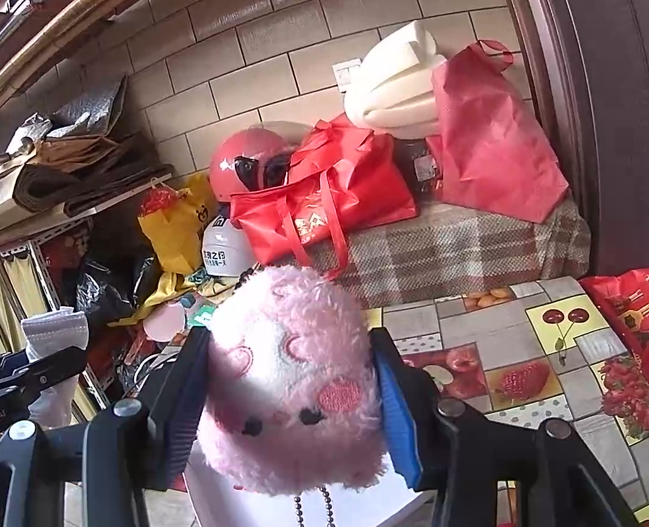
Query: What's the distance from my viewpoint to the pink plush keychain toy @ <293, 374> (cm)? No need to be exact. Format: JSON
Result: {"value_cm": 10}
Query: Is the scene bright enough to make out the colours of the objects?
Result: Yes, the scene is lit well enough for the colours to show clearly.
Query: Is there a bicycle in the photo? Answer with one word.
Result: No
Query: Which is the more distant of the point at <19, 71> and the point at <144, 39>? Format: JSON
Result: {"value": "point at <144, 39>"}
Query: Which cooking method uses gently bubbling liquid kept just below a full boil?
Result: Simmering
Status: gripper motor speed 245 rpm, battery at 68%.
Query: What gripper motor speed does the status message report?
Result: 245 rpm
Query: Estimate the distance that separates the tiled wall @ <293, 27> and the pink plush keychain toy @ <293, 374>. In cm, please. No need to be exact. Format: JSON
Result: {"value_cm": 109}
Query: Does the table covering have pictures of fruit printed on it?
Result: Yes, the table covering shows printed fruit such as cherries.
